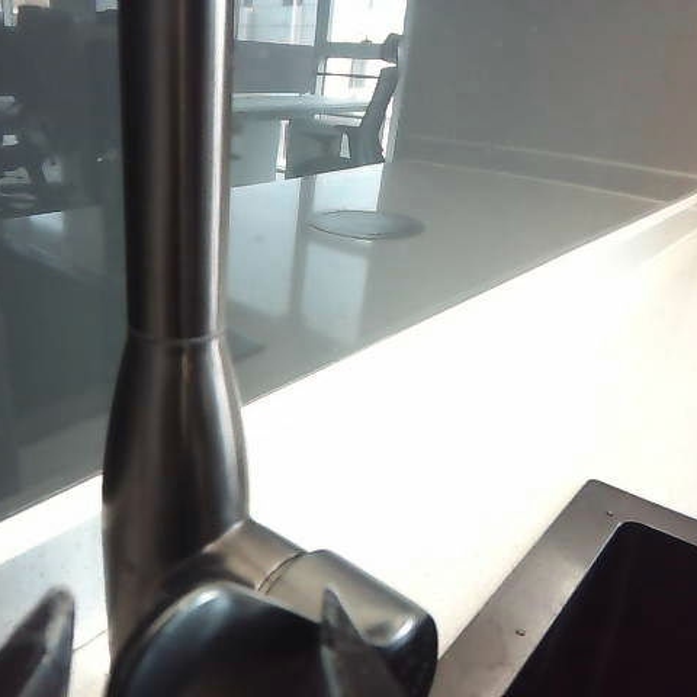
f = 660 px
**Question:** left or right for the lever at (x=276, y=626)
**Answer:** right

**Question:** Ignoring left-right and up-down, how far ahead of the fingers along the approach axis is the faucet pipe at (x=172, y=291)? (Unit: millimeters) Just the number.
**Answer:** 78

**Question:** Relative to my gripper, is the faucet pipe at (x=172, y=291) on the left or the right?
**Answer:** left

